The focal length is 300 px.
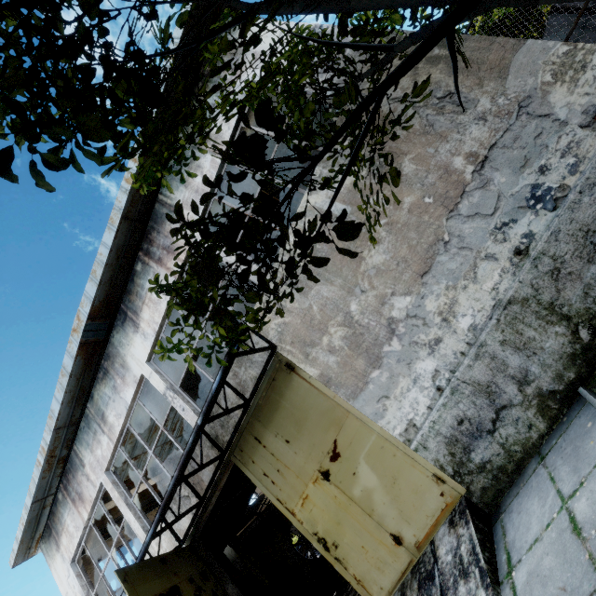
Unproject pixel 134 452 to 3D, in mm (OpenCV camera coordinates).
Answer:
(-7228, 6816, 13180)

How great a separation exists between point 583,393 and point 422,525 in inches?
126

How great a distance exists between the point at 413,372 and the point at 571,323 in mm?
2244

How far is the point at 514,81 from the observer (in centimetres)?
449

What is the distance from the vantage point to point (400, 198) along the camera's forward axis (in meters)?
5.24

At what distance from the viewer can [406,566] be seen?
4996mm

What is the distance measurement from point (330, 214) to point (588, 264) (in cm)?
375

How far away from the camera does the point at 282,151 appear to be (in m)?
11.5

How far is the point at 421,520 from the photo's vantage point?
4906mm

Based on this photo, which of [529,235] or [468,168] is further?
[468,168]

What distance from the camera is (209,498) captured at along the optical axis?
7156 mm

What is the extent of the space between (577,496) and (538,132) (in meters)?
4.65

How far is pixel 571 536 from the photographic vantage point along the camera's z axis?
2.77 metres

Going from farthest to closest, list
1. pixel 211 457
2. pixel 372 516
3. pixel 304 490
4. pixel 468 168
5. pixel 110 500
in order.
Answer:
pixel 110 500
pixel 211 457
pixel 304 490
pixel 372 516
pixel 468 168

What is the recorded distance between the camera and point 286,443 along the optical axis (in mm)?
6184

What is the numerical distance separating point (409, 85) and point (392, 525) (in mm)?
7658

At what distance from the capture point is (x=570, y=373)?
409cm

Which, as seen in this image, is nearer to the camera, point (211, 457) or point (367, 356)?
point (367, 356)

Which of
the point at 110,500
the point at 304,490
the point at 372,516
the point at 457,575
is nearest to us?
the point at 457,575

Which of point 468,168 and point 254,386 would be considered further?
point 254,386

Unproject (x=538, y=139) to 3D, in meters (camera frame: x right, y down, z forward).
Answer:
(3.50, -2.31, 4.33)

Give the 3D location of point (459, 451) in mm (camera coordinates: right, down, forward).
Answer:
(2548, 2416, 4699)

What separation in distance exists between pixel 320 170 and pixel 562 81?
378cm
